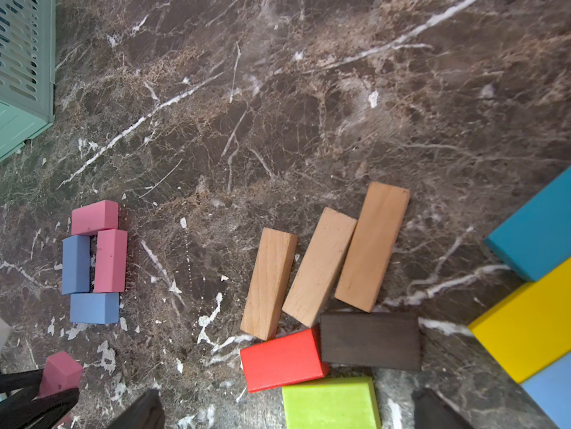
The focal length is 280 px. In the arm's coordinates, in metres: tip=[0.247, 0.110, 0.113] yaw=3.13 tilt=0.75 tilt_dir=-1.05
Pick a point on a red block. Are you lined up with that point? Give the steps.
Red block: pixel (279, 362)
Spot straight below the gripper: (349, 356)
Offset right in the picture ≈ -0.049 m
Offset up in the picture ≈ -0.008 m
Picture right, in the arm's axes = (cos(yaw), sin(yaw)) = (cos(3.13), sin(3.13)) = (-1.000, 0.012)
Picture up, in the arm's axes = (-sin(yaw), cos(yaw)) = (-0.012, -1.000)
Move = offset right × picture right + offset up × picture up = -0.049 × (-1.000, 0.012) + (-0.008) × (-0.012, -1.000) = (0.049, 0.007) m
Target = tip + move = (0.247, 0.110) + (0.049, 0.007) = (0.296, 0.117) m
Distance to move = √(0.049² + 0.007²) = 0.049 m
Lined up (within 0.02 m)? 0.049 ≥ 0.02, so no
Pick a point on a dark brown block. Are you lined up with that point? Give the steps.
Dark brown block: pixel (373, 340)
Spot straight below the gripper: (349, 356)
Offset right in the picture ≈ 0.015 m
Offset up in the picture ≈ 0.010 m
Picture right, in the arm's axes = (cos(yaw), sin(yaw)) = (cos(3.13), sin(3.13)) = (-1.000, 0.012)
Picture up, in the arm's axes = (-sin(yaw), cos(yaw)) = (-0.012, -1.000)
Move = offset right × picture right + offset up × picture up = 0.015 × (-1.000, 0.012) + 0.010 × (-0.012, -1.000) = (-0.015, -0.010) m
Target = tip + move = (0.247, 0.110) + (-0.015, -0.010) = (0.232, 0.100) m
Distance to move = √((-0.015)² + (-0.010)²) = 0.018 m
Lined up (within 0.02 m)? 0.018 < 0.02, so yes
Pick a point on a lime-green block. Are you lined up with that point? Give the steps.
Lime-green block: pixel (329, 407)
Spot straight below the gripper: (349, 356)
Offset right in the picture ≈ -0.015 m
Offset up in the picture ≈ -0.030 m
Picture right, in the arm's axes = (cos(yaw), sin(yaw)) = (cos(3.13), sin(3.13)) = (-1.000, 0.012)
Picture up, in the arm's axes = (-sin(yaw), cos(yaw)) = (-0.012, -1.000)
Move = offset right × picture right + offset up × picture up = -0.015 × (-1.000, 0.012) + (-0.030) × (-0.012, -1.000) = (0.015, 0.030) m
Target = tip + move = (0.247, 0.110) + (0.015, 0.030) = (0.262, 0.140) m
Distance to move = √(0.015² + 0.030²) = 0.034 m
Lined up (within 0.02 m)? 0.034 ≥ 0.02, so no
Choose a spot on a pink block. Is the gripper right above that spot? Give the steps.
Pink block: pixel (95, 217)
Spot straight below the gripper: (349, 356)
Offset right in the picture ≈ -0.267 m
Offset up in the picture ≈ 0.112 m
Picture right, in the arm's axes = (cos(yaw), sin(yaw)) = (cos(3.13), sin(3.13)) = (-1.000, 0.012)
Picture up, in the arm's axes = (-sin(yaw), cos(yaw)) = (-0.012, -1.000)
Move = offset right × picture right + offset up × picture up = -0.267 × (-1.000, 0.012) + 0.112 × (-0.012, -1.000) = (0.266, -0.115) m
Target = tip + move = (0.247, 0.110) + (0.266, -0.115) = (0.513, -0.005) m
Distance to move = √(0.266² + (-0.115)²) = 0.290 m
Lined up (within 0.02 m)? 0.290 ≥ 0.02, so no
